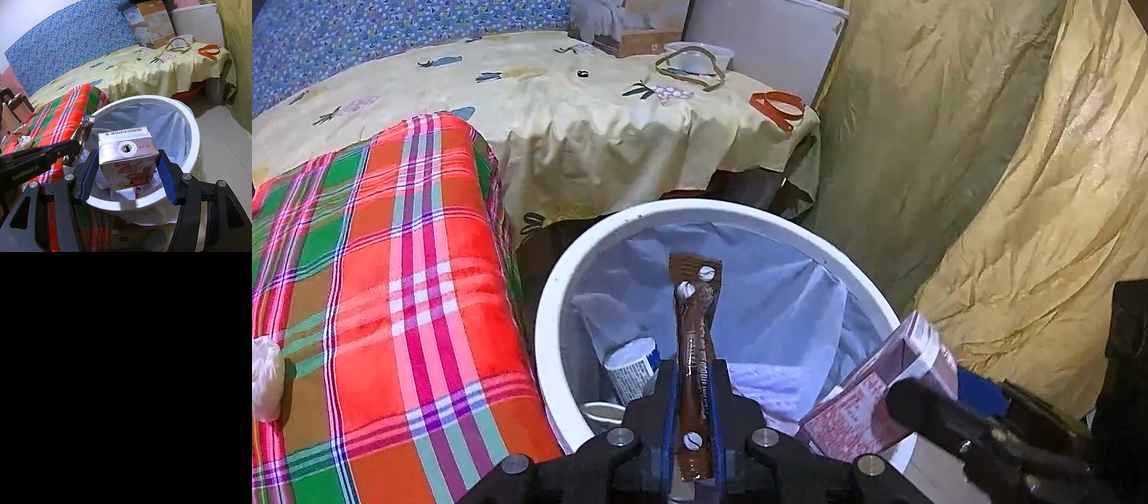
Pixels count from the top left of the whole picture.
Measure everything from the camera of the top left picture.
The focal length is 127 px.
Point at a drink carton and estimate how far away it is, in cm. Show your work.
Pixel: (127, 159)
Endpoints: (99, 163), (158, 153)
Apparent size = √((158 − 99)² + (163 − 153)²) = 60 px
Physical size ≈ 5.0 cm
Distance from the camera = focal length × physical size ÷ apparent size = 127 × 5.0 ÷ 60 = 10.6 cm
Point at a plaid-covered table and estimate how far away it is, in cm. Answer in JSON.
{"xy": [63, 120], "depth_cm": 32.9}
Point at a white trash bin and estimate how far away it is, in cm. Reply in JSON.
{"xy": [193, 132], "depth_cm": 16.2}
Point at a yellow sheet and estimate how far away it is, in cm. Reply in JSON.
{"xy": [139, 70], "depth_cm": 63.0}
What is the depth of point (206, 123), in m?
0.758
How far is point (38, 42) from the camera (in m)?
1.035
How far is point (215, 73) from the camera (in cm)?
59.9
